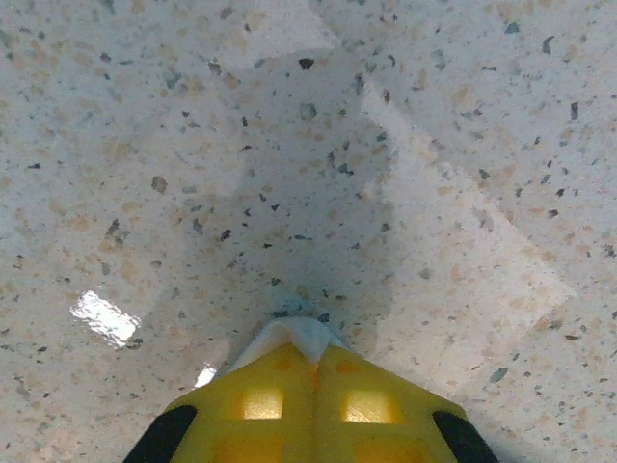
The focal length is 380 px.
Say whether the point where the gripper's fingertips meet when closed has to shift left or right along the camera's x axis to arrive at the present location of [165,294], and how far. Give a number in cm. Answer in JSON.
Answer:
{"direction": "left", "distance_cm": 3.5}

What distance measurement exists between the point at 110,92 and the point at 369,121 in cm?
5.3

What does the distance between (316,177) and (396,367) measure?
0.05 meters

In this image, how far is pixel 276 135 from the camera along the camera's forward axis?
0.259ft

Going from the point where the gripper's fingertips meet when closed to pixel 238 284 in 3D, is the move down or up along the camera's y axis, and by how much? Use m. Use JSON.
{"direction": "up", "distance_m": 0.022}

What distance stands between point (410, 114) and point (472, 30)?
20mm

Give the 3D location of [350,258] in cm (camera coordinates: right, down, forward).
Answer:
(1.0, 0.6, 8.8)

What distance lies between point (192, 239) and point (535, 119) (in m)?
0.08

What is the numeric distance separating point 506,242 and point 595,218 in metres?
0.02

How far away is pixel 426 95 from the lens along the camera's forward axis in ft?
0.26

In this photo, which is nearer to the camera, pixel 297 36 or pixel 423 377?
pixel 297 36

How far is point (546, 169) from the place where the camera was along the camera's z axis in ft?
0.28

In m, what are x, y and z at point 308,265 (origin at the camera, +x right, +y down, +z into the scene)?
(0.000, 0.008, 0.088)

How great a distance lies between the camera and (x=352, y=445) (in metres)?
0.06

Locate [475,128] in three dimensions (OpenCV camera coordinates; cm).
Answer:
(3.6, -2.2, 8.0)

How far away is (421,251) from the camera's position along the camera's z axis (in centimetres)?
8.8

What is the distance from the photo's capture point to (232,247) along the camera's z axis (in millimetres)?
86

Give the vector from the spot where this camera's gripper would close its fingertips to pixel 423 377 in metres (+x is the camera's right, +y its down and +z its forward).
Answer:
(0.029, 0.005, 0.006)

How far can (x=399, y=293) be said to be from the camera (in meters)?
0.09

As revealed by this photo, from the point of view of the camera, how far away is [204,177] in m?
0.08

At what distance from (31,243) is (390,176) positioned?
0.08 m

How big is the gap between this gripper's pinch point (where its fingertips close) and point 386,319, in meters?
0.02

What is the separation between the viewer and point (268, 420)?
61 millimetres
